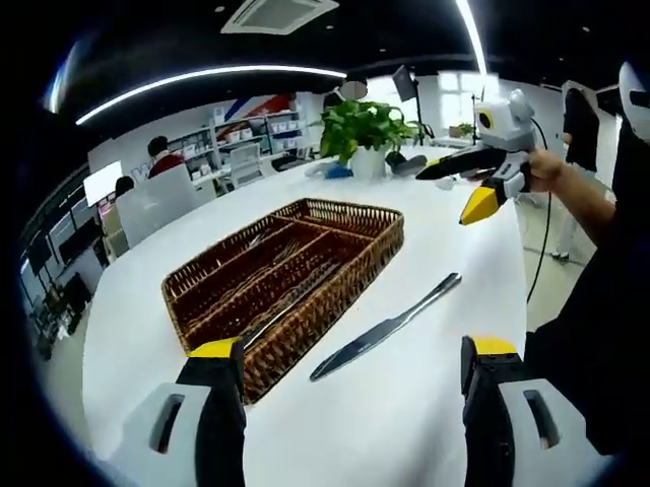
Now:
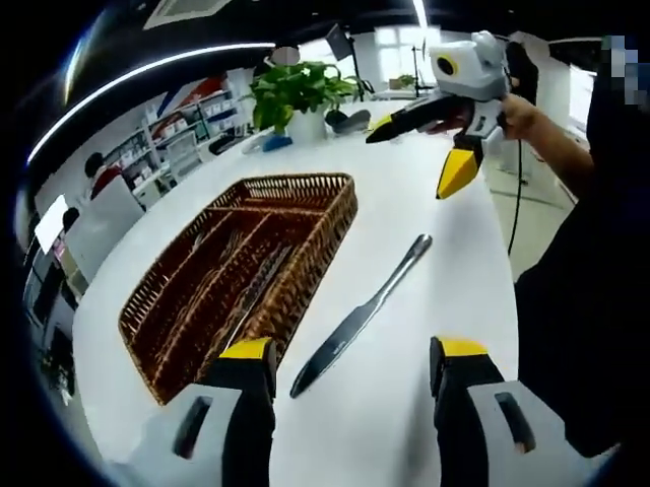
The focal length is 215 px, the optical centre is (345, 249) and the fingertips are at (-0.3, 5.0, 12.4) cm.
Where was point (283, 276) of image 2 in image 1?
[330, 282]
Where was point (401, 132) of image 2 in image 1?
[446, 175]
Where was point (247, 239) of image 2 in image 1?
[304, 248]
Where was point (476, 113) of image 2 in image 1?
[505, 161]
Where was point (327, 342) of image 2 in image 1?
[354, 342]
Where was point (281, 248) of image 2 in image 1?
[331, 263]
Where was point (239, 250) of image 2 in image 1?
[295, 254]
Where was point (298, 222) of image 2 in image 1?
[350, 244]
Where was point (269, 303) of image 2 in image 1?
[312, 302]
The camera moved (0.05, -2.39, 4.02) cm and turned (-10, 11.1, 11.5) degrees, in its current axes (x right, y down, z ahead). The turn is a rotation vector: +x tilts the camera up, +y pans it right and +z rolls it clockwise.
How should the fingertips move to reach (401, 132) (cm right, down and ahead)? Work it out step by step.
Same point in image 1: (446, 175)
Lens distortion: too large to triangulate
Depth by eye ≈ 24.0 cm
Right of the camera ≈ 7.2 cm
Down from the camera ≈ -15.1 cm
From the fingertips = (right, down, depth) − fingertips = (7.2, -15.1, 24.0) − (-0.3, 5.0, 12.4) = (7.5, -20.1, 11.6) cm
Between the fingers? no
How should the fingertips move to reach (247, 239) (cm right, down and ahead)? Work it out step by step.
Same point in image 1: (304, 248)
Lens distortion: small
Without the rotation = (304, 248) rotated by (10, -11.1, -11.5) degrees = (255, 222)
Parallax in y = 222 − 239 = -17 px
Pixels from centre = 222 − 249 = -27 px
Depth = (focal length × move down − pixels from centre × move ahead) ÷ parallax = (215 × (-2.39) − (-27) × 4.02) ÷ (-17) = (-513.85 − (-108.54)) ÷ (-17) = -405.31 ÷ (-17) = 23.8 cm
Right of the camera ≈ -11.8 cm
Down from the camera ≈ -1.2 cm
From the fingertips = (right, down, depth) − fingertips = (-11.8, -1.2, 23.8) − (-0.3, 5.0, 12.4) = (-11.5, -6.2, 11.4) cm
Between the fingers? no
